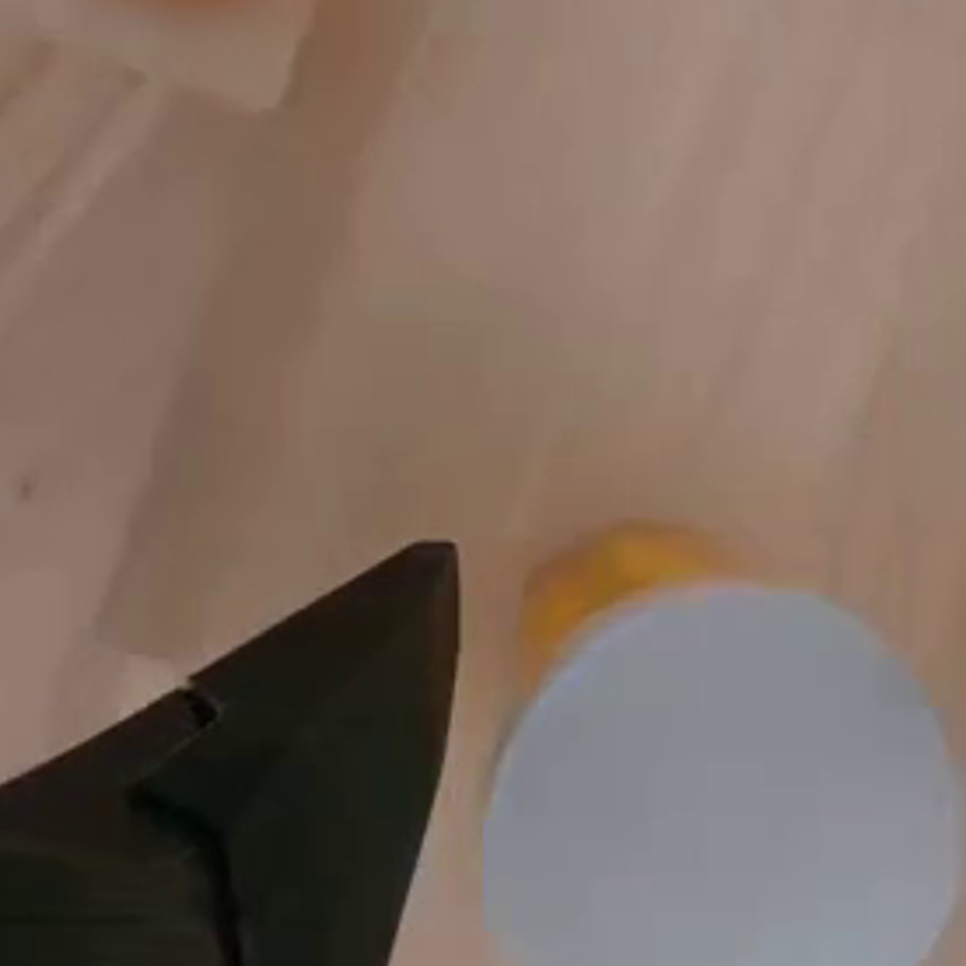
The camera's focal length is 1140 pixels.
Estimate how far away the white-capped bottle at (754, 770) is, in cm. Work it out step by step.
True span ≈ 4.1 cm
Endpoints: (495, 770), (957, 770)
Span in the image = 957 - 495 = 462 px
Distance from the camera = focal length · true span / span in the image = 1140 · 4.1 / 462 = 10.1 cm
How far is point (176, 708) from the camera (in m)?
0.070
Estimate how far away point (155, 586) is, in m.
0.158
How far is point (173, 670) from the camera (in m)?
0.158
